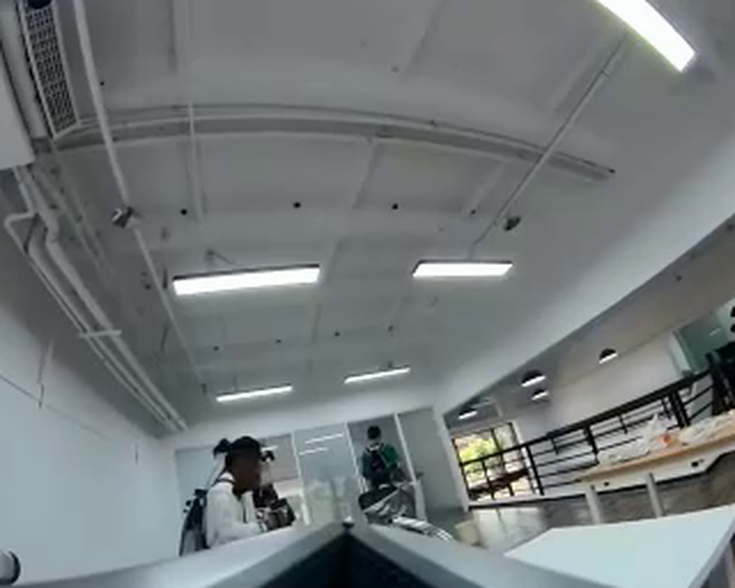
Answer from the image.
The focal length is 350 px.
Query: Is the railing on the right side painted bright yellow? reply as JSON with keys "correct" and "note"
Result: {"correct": false, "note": "the railing on the right is black, not yellow"}
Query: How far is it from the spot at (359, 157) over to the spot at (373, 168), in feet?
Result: Estimated: 0.7 feet.
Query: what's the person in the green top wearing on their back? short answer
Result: a dark backpack
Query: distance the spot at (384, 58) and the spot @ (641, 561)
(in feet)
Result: I'd say 9.1 feet.
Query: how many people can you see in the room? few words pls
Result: two people
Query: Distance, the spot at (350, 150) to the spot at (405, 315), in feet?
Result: It comes to 11.8 feet.
